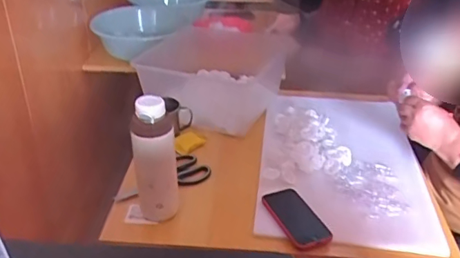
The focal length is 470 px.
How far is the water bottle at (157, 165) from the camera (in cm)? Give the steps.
Opposite edges: (149, 94), (158, 222)
Real size: about 21.1 cm
Size in the image = sqrt((158 - 149)^2 + (222 - 94)^2) = 128 px
Distance = focal length * real size / size in the image = 470 * 21.1 / 128 = 77.5 cm
